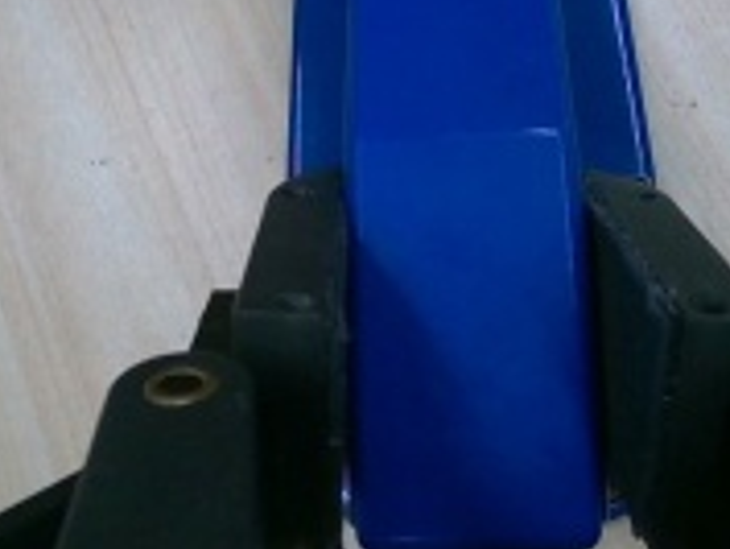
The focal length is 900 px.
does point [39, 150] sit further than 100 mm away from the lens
yes
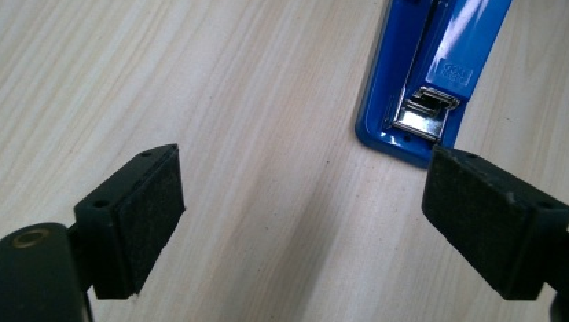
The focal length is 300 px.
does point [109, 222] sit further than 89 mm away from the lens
no
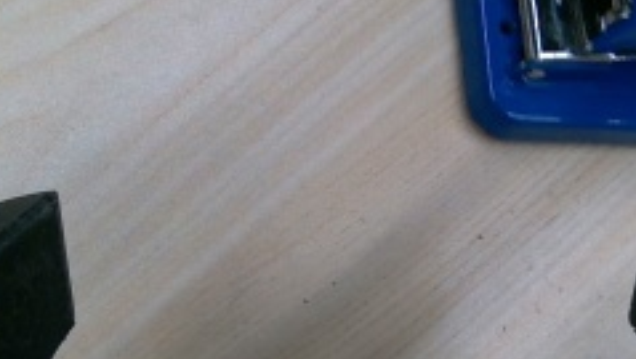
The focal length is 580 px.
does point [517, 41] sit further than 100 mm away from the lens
yes
